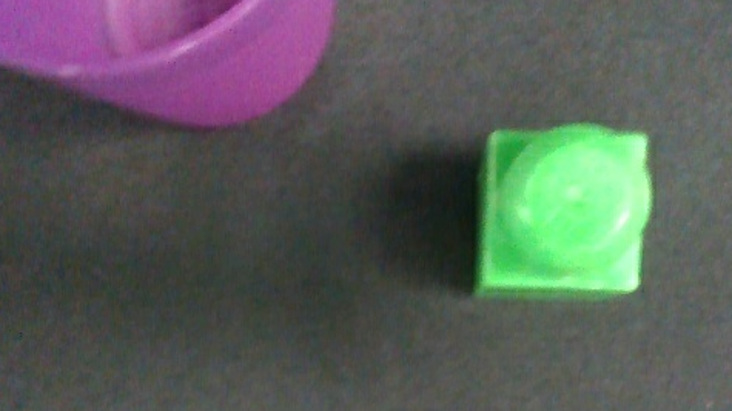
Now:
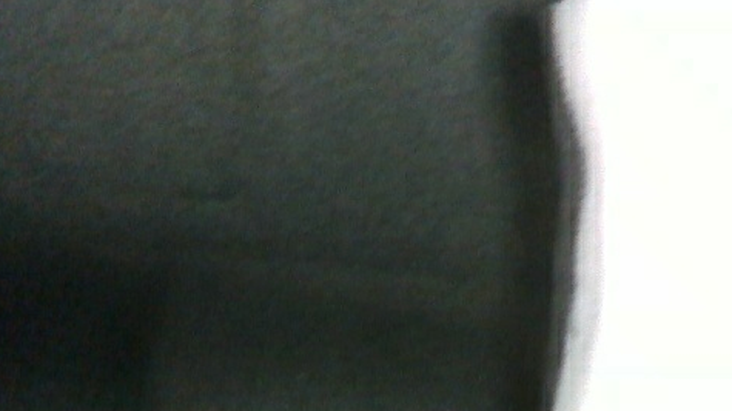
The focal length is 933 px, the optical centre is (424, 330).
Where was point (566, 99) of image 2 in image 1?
out of view
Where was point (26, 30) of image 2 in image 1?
out of view
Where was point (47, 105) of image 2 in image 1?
out of view
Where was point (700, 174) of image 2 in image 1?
out of view
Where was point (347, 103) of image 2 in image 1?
out of view
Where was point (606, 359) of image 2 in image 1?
out of view
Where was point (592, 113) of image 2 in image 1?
out of view
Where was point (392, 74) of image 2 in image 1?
out of view
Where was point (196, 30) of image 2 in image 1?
out of view
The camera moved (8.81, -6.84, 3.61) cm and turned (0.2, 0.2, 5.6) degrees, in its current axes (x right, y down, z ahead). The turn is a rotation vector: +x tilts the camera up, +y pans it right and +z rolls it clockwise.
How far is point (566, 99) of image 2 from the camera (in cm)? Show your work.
Same point in image 1: out of view, so can't triangulate
Depth ≈ 17.5 cm
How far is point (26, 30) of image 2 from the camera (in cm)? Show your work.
Same point in image 1: out of view, so can't triangulate
Depth ≈ 19.0 cm
